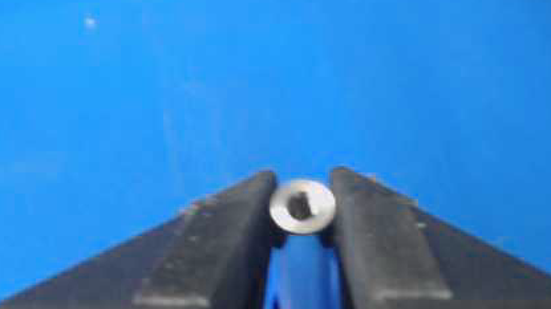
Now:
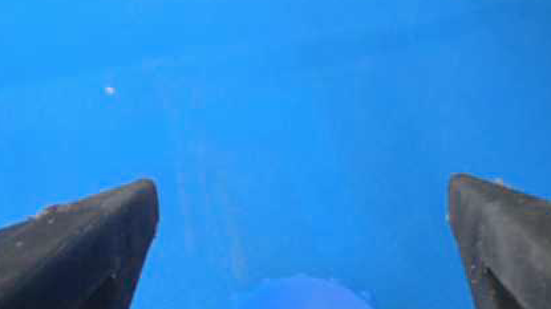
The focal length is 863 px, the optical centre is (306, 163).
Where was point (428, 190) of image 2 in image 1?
[438, 128]
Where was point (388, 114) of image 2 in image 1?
[394, 48]
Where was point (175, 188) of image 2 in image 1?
[163, 127]
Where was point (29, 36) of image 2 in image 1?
out of view
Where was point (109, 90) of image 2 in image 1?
[90, 23]
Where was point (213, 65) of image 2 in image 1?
out of view
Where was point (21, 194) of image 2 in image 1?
out of view
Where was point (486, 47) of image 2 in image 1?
out of view
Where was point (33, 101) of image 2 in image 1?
[8, 35]
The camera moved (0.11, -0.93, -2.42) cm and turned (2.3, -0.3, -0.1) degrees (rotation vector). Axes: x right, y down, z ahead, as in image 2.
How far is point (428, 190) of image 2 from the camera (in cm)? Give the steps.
Match in image 1: (438, 128)
Lens distortion: small
With the camera's turn undone = (438, 128) rotated by (-2.3, 0.3, 0.1) degrees = (443, 163)
Parallax in y = 163 - 190 = -27 px
Pixels from centre = 163 - 163 = 0 px
Depth = (focal length · move down - pixels from centre · move ahead) / parallax = (863 · (-0.93) - 0 · (-2.42)) / (-27) = (-802.59 - 0) / (-27) = -802.59 / (-27) = 29.7 cm
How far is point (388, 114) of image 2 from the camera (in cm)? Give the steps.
Match in image 1: (394, 48)
Lens distortion: small
With the camera's turn undone = (394, 48) rotated by (-2.3, 0.3, 0.1) degrees = (398, 83)
Parallax in y = 83 - 114 = -31 px
Pixels from centre = 83 - 163 = -80 px
Depth = (focal length · move down - pixels from centre · move ahead) / parallax = (863 · (-0.93) - (-80) · (-2.42)) / (-31) = (-802.59 - 193.6) / (-31) = -996.19 / (-31) = 32.1 cm
